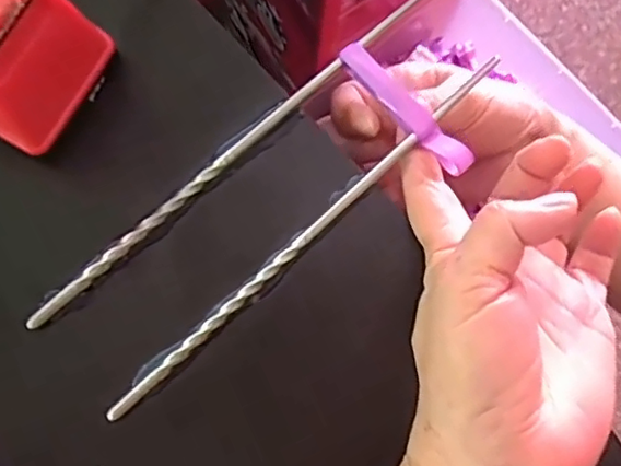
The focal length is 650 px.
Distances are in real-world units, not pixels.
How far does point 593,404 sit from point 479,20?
57.6 cm

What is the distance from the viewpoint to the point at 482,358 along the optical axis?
8.40 inches

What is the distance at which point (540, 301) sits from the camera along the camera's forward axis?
9.74 inches

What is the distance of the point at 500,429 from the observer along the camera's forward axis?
0.692 feet

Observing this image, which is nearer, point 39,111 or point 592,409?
point 592,409

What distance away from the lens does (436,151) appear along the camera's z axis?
0.281 meters

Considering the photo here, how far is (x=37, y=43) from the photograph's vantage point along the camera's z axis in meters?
0.235

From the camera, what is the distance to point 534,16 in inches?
45.85

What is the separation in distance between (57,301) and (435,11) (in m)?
0.622

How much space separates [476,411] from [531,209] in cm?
7.1

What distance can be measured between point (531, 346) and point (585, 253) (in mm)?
87

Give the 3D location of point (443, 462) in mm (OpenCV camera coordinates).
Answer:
(44, 76, 217)

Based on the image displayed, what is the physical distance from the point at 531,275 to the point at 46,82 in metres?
0.205

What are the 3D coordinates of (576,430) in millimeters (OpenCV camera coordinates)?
(90, 66, 220)

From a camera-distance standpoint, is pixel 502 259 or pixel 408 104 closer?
pixel 502 259

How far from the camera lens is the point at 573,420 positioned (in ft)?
0.726

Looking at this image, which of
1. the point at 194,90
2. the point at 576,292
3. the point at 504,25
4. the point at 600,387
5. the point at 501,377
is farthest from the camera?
the point at 504,25

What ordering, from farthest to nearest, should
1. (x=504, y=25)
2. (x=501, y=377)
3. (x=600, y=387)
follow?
(x=504, y=25), (x=600, y=387), (x=501, y=377)

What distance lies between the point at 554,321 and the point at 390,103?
4.41 inches

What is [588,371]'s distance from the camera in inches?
9.27

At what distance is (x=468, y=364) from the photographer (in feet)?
0.703

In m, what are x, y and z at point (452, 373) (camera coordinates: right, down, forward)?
(0.047, 0.047, 0.216)

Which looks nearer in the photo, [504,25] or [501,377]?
[501,377]
